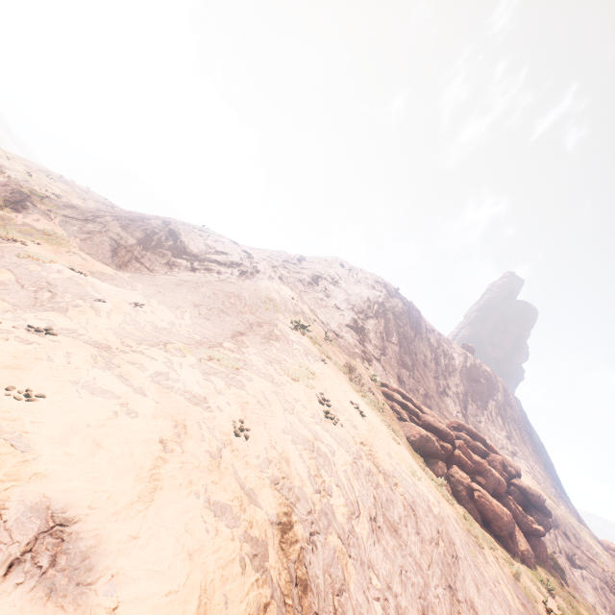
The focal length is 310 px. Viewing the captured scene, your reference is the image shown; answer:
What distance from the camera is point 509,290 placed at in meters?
78.2

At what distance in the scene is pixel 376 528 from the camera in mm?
6938

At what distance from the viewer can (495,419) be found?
171 ft

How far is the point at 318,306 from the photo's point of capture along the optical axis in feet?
94.7

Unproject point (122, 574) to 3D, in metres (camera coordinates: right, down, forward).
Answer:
(-1.87, 2.70, 3.11)

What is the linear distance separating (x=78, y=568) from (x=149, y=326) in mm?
8659

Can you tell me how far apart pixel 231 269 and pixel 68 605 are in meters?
19.0

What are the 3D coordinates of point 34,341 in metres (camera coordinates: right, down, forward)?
(-5.68, 0.71, 6.39)

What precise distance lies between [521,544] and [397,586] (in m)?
15.6

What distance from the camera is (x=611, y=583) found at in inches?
1104

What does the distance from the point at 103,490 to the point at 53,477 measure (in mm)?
560

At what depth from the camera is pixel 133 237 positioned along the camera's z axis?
70.4ft

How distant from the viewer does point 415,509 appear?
8719mm

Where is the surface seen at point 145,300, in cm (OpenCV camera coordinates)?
(-664, -30, 1260)

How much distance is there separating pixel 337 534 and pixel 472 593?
549cm

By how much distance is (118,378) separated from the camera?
245 inches

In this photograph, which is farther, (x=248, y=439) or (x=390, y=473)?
(x=390, y=473)

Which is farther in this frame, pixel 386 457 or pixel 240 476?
pixel 386 457

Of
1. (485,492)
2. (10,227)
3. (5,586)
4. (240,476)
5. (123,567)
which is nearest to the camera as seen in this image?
(5,586)

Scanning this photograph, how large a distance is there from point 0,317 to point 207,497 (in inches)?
266

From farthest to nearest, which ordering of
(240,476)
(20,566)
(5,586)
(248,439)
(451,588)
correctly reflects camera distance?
1. (451,588)
2. (248,439)
3. (240,476)
4. (20,566)
5. (5,586)

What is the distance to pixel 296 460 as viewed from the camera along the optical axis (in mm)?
6711

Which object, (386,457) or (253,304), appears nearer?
(386,457)
